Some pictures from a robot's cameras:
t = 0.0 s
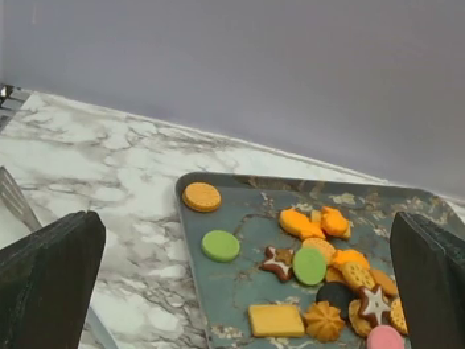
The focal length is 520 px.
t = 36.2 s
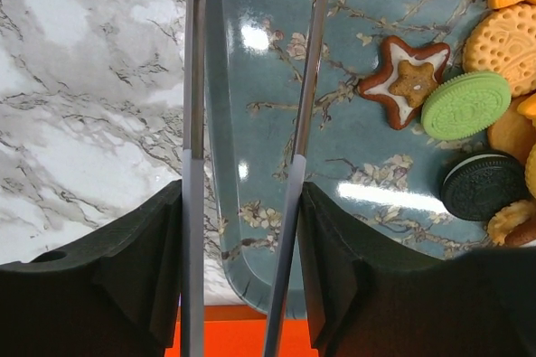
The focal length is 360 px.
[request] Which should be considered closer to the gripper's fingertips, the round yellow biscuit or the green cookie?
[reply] the green cookie
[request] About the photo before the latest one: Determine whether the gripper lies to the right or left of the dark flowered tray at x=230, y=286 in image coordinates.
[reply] right
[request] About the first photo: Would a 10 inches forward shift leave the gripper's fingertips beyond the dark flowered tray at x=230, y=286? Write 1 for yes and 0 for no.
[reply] 1
